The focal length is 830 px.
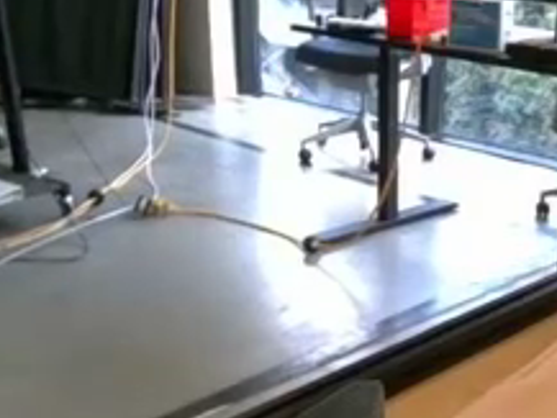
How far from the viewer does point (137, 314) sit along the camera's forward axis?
251.5cm

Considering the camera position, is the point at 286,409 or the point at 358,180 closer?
the point at 286,409

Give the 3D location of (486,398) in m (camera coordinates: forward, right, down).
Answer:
(0.433, 0.111, 0.102)

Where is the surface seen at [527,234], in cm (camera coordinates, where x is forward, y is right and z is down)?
(304.1, 93.3, 9.1)

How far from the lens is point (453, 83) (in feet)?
13.141

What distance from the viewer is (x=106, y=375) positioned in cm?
217.7

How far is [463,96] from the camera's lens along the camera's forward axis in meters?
3.974

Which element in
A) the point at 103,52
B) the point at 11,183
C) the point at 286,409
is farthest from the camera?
the point at 103,52

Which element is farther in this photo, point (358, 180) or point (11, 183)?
point (358, 180)

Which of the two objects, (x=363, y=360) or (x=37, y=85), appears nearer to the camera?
(x=363, y=360)

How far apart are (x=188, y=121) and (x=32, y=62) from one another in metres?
0.807

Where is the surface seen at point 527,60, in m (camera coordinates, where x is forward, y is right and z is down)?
(2.200, 0.668, -0.408)

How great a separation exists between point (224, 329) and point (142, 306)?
0.300 m

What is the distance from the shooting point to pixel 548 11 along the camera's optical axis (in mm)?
3409

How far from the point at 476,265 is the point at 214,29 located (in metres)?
2.537

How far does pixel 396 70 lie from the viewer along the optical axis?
2.960m

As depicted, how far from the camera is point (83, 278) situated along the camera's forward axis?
2.780m

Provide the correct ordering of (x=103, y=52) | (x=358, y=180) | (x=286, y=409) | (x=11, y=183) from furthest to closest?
(x=103, y=52) > (x=358, y=180) > (x=11, y=183) > (x=286, y=409)

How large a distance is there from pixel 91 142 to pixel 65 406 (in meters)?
2.405

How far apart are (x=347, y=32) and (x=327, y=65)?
2.579 feet

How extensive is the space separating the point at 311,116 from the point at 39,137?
4.460 feet

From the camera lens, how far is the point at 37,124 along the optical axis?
4643mm

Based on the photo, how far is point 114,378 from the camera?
2.160 m
